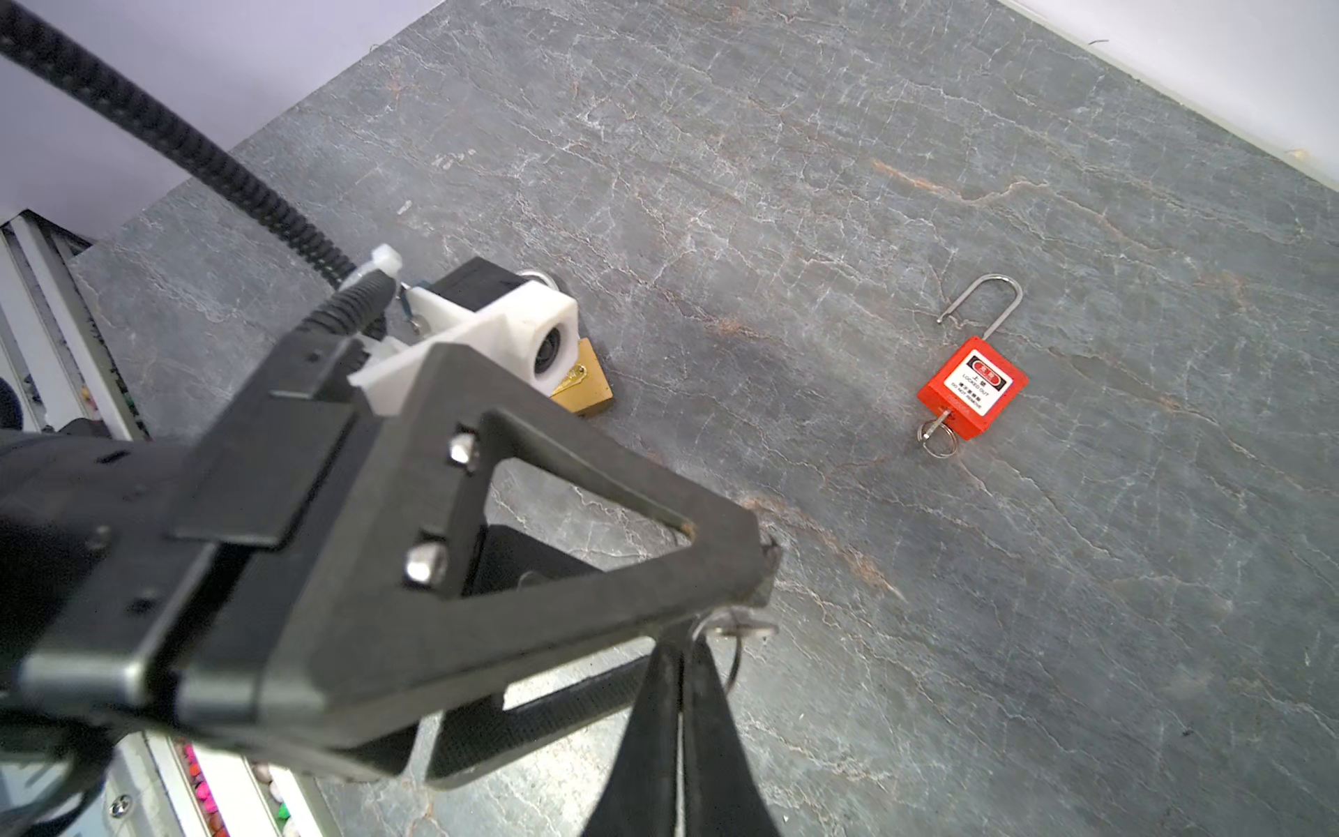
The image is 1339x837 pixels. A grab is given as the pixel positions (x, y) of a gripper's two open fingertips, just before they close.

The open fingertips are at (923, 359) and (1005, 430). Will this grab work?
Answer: Yes

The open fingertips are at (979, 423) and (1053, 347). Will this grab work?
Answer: No

